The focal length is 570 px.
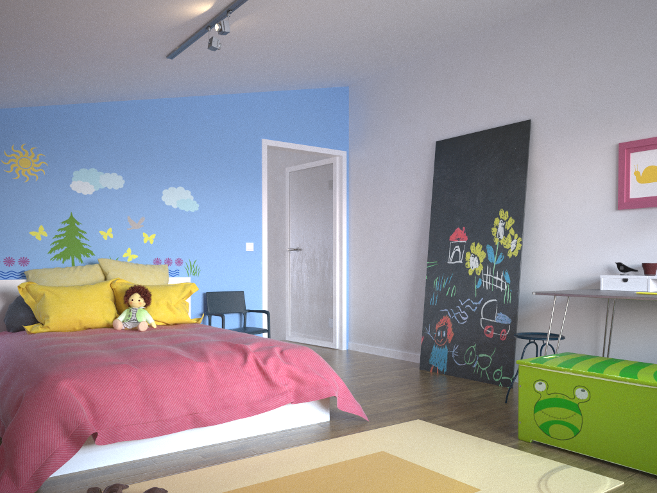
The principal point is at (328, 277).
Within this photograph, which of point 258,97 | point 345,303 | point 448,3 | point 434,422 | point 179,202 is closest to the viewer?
point 434,422

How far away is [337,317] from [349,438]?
318 cm

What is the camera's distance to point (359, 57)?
474cm

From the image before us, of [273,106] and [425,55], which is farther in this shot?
[273,106]

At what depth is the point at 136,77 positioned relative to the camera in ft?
13.2

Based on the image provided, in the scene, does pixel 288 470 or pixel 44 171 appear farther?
pixel 44 171

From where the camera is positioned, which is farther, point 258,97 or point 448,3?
point 258,97

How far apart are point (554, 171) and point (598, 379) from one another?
2.02 m

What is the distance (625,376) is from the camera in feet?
8.34

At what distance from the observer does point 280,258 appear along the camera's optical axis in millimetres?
7270

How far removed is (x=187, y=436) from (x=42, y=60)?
226cm

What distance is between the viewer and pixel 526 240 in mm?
4359

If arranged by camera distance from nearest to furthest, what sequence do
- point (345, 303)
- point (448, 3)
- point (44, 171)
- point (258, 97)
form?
point (448, 3) → point (44, 171) → point (258, 97) → point (345, 303)

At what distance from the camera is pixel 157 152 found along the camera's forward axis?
16.0 ft

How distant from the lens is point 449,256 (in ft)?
15.8

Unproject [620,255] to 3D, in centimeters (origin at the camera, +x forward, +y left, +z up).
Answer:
(379, -194, 15)

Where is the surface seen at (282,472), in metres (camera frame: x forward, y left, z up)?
(2.50, 0.20, -0.85)

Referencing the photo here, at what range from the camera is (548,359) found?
299 cm

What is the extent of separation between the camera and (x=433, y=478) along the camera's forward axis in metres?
2.43

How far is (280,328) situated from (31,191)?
364 centimetres

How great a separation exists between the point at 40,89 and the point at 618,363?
3.94 metres

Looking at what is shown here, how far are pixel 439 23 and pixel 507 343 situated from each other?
2.40 m

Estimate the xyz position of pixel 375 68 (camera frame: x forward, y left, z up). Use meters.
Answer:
(5.36, -0.44, 1.97)
